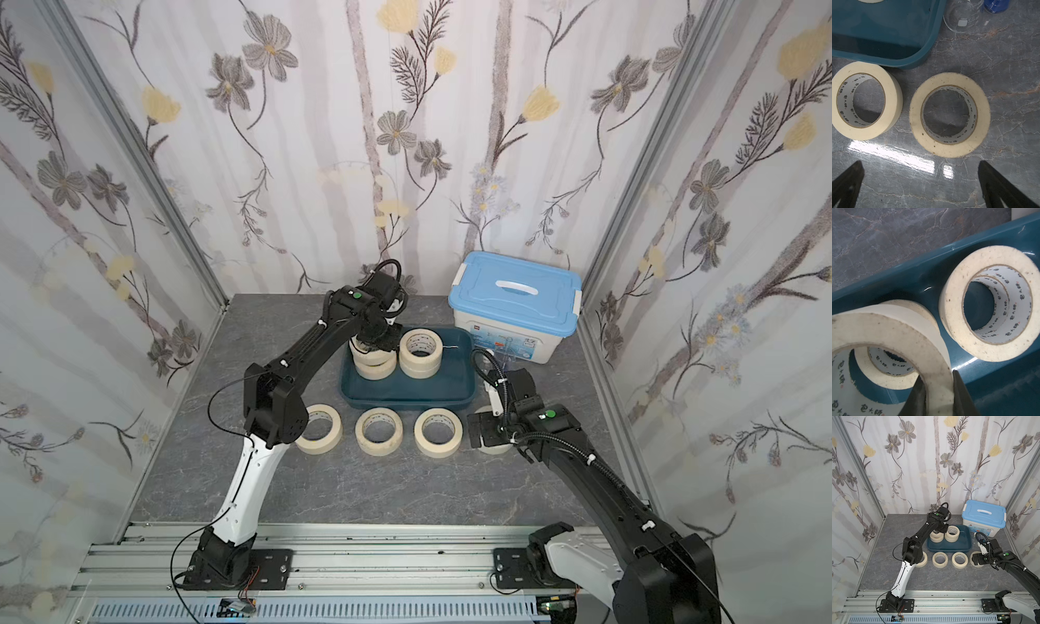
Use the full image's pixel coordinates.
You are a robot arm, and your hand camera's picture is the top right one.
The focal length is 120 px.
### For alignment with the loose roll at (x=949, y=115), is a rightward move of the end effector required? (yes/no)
Yes

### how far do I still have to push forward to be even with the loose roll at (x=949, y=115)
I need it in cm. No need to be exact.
11

